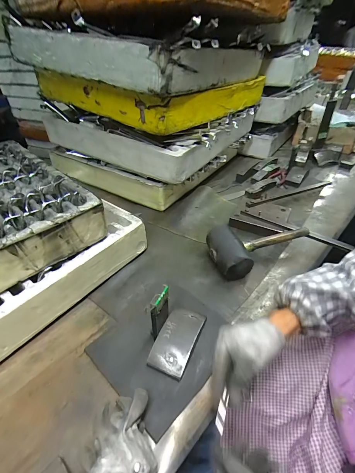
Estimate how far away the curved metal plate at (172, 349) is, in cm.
40.7
